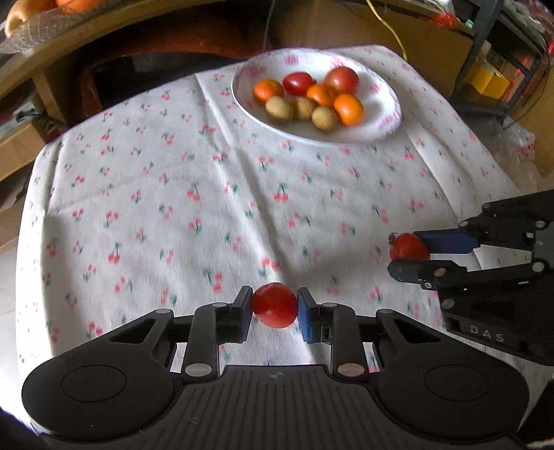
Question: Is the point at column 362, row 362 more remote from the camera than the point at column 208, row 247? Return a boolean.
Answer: false

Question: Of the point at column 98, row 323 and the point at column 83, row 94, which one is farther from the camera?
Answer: point at column 83, row 94

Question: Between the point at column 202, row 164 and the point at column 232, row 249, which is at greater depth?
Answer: point at column 202, row 164

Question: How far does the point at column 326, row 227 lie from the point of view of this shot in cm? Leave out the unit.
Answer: 20.5

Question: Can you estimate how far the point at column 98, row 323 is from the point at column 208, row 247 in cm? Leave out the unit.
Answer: 11.1

